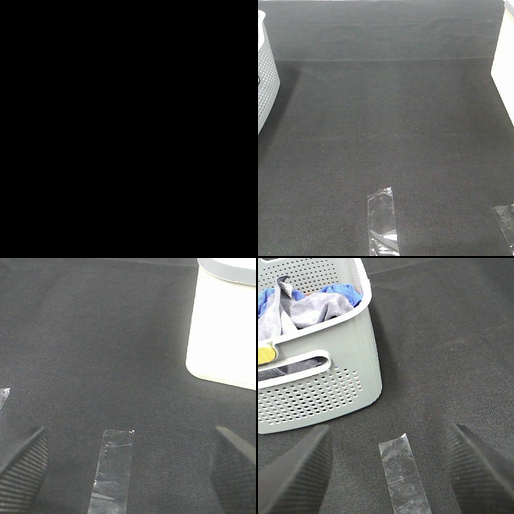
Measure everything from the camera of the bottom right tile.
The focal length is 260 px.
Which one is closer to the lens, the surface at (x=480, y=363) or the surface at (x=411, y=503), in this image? That would be the surface at (x=411, y=503).
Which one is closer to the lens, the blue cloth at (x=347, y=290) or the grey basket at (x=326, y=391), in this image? That would be the grey basket.
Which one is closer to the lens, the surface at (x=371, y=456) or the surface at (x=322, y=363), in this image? That would be the surface at (x=322, y=363).
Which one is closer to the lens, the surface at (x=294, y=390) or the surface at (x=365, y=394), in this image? That would be the surface at (x=294, y=390).
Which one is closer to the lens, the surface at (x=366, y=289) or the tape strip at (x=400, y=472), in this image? That would be the surface at (x=366, y=289).
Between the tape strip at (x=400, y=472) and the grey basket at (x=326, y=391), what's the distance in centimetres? About 15.3 cm, straight-line.
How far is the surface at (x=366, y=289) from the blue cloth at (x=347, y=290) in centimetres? 22.4 cm or so.
